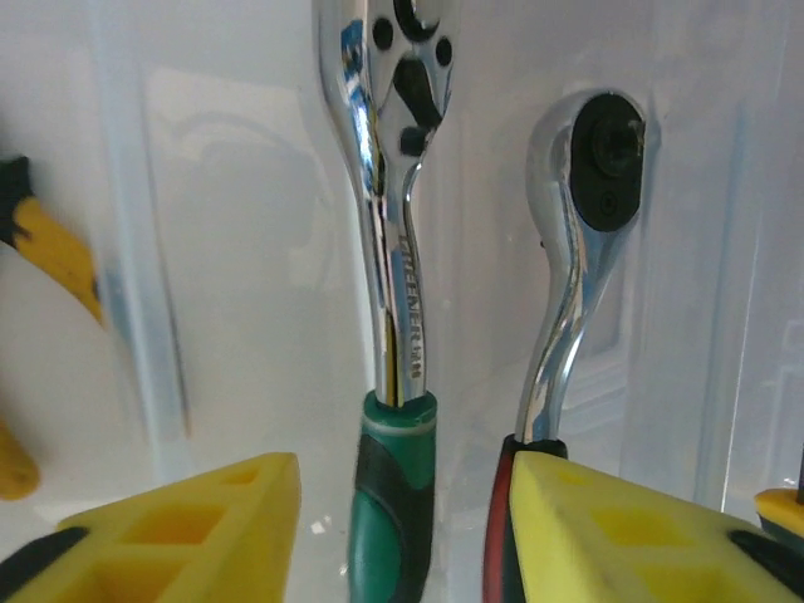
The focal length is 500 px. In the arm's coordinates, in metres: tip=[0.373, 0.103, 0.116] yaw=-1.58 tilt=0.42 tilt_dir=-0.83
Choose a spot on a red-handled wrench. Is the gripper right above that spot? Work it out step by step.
Red-handled wrench: at (568, 289)
Where the gripper would land: (396, 462)
Gap right in the picture: about 0.042 m
Gap up in the picture: about 0.032 m
Picture right, in the arm's axes = (cos(yaw), sin(yaw)) = (cos(-1.58), sin(-1.58)) = (-0.009, -1.000)
Picture up, in the arm's axes = (-sin(yaw), cos(yaw)) = (1.000, -0.009)
Move = gap right * picture right + gap up * picture up = 0.042 * (-0.009, -1.000) + 0.032 * (1.000, -0.009) = (0.032, -0.042) m
New position = tip + move = (0.373, 0.103) + (0.032, -0.042) = (0.405, 0.061) m
Length of the move = sqrt(0.032^2 + (-0.042)^2) = 0.053 m
Lined up (within 0.02 m)? 0.053 >= 0.02, so no
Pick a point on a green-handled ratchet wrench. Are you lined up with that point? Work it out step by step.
Green-handled ratchet wrench: at (392, 289)
Where the gripper would land: (396, 462)
Gap right in the picture: about 0.001 m
Gap up in the picture: about 0.035 m
Picture right, in the arm's axes = (cos(yaw), sin(yaw)) = (cos(-1.58), sin(-1.58)) = (-0.009, -1.000)
Picture up, in the arm's axes = (-sin(yaw), cos(yaw)) = (1.000, -0.009)
Move = gap right * picture right + gap up * picture up = 0.001 * (-0.009, -1.000) + 0.035 * (1.000, -0.009) = (0.035, -0.001) m
New position = tip + move = (0.373, 0.103) + (0.035, -0.001) = (0.408, 0.102) m
Length of the move = sqrt(0.035^2 + (-0.001)^2) = 0.035 m
Lined up (within 0.02 m)? 0.035 >= 0.02, so no
